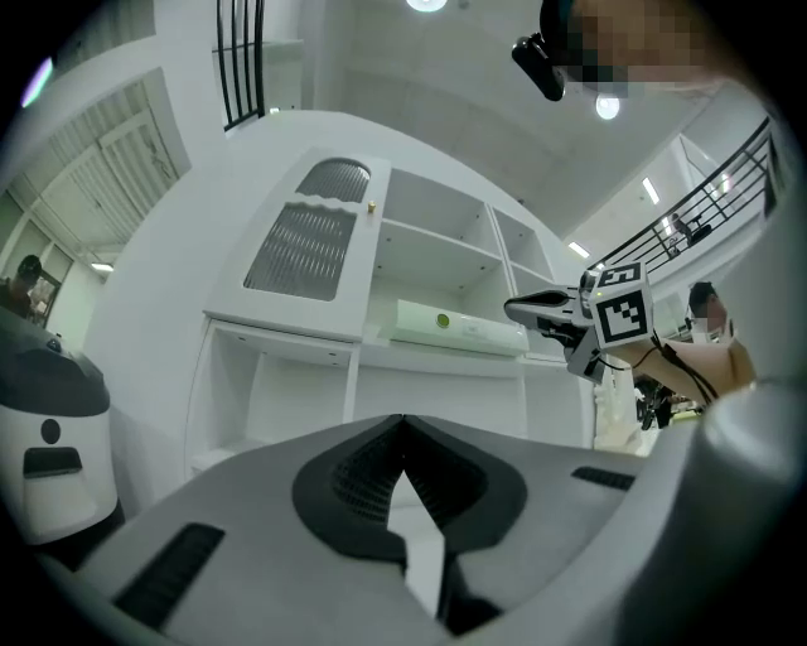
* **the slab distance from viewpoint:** 343 mm
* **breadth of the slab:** 71 mm
